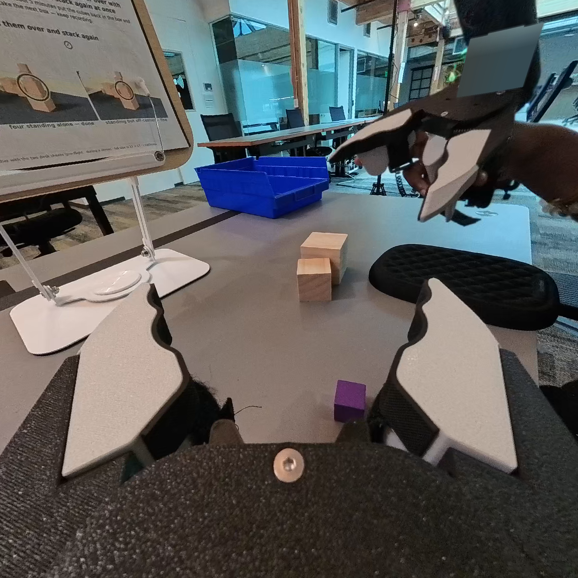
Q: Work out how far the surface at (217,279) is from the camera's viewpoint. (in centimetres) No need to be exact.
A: roughly 38 cm
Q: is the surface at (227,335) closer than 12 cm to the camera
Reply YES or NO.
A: NO
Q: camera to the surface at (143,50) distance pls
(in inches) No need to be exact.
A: roughly 13 in
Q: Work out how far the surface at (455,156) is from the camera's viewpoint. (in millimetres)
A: roughly 206 mm
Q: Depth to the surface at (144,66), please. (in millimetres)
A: roughly 320 mm
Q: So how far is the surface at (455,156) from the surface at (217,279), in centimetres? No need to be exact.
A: roughly 31 cm
